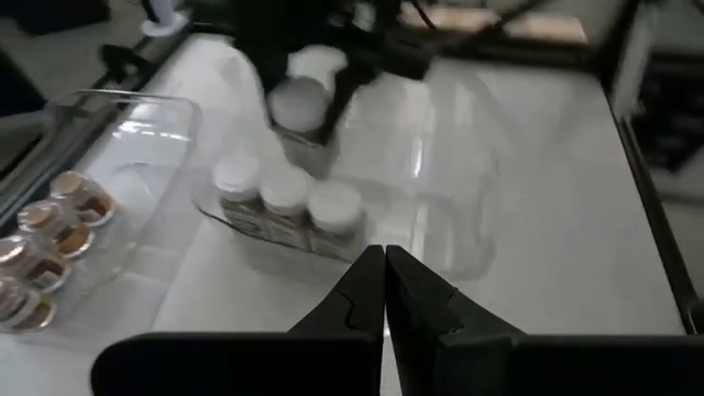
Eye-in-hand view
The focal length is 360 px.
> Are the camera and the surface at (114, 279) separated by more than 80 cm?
no
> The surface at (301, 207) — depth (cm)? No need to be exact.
30
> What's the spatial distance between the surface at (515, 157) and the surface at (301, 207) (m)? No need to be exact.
0.32
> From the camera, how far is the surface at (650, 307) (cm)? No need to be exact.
35
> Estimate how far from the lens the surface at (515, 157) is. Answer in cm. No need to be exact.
47
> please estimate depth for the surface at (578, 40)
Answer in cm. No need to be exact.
61
